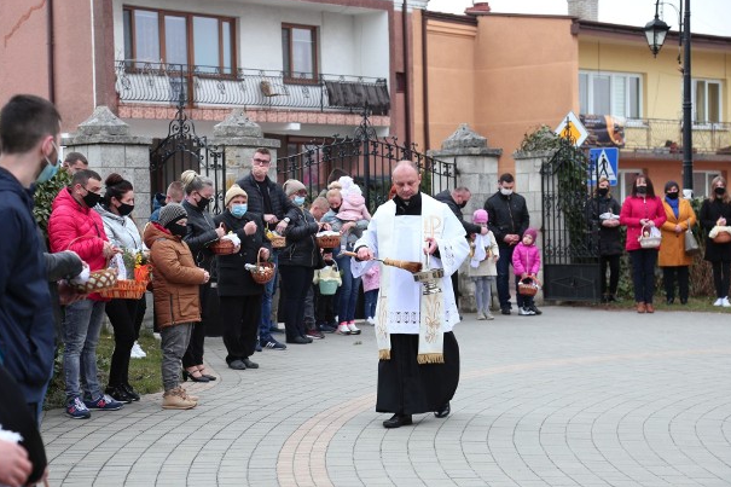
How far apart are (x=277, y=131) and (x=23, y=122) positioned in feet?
85.6

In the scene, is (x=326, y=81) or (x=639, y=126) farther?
(x=639, y=126)

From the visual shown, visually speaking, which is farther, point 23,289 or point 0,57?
point 0,57

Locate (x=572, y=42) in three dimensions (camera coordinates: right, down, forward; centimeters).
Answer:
(573, -556, 3323)

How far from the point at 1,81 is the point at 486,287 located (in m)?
15.9

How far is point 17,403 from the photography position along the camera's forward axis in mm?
3765

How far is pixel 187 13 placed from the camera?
2904 centimetres

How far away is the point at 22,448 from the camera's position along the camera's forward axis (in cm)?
367

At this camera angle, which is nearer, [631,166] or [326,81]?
[326,81]

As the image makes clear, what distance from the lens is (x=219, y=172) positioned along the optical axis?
1584cm

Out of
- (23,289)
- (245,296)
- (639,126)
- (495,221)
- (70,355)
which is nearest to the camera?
(23,289)

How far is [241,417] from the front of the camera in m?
9.63

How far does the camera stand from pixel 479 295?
17.8m

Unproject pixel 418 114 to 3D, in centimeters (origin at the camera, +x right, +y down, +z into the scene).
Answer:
(145, -353, 3270)

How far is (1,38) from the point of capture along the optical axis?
94.7 ft

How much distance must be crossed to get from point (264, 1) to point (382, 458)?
23158 millimetres

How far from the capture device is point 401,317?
9.47 metres

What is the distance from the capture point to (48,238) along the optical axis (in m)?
9.48

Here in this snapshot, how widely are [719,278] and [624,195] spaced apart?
19.0 metres

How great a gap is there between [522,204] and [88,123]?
6.99 m

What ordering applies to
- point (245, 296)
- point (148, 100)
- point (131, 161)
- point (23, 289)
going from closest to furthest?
point (23, 289), point (245, 296), point (131, 161), point (148, 100)

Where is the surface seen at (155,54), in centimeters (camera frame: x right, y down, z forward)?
(-499, -448, 2840)

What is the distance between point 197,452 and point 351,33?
2496 centimetres
